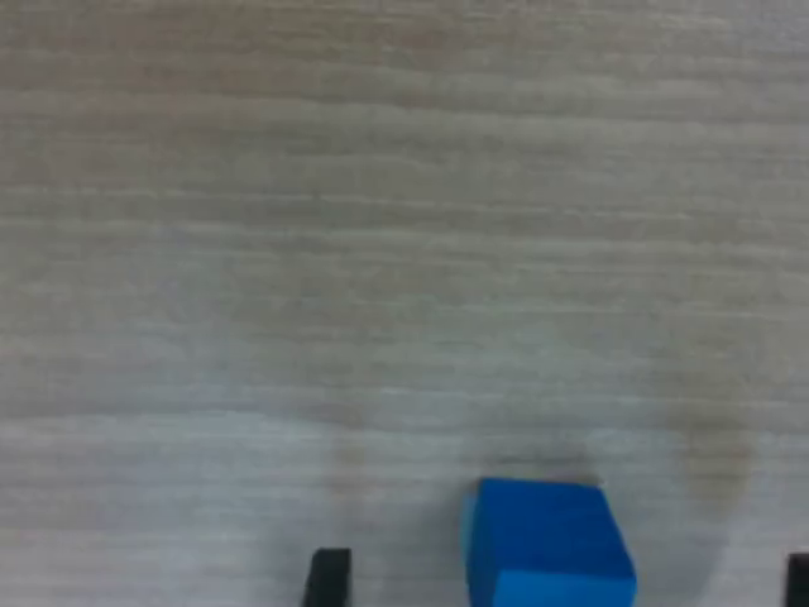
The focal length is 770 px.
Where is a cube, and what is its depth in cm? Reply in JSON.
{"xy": [546, 546], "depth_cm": 14.0}
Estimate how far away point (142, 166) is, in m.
0.129
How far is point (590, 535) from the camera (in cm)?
14.4
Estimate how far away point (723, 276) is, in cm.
13.9
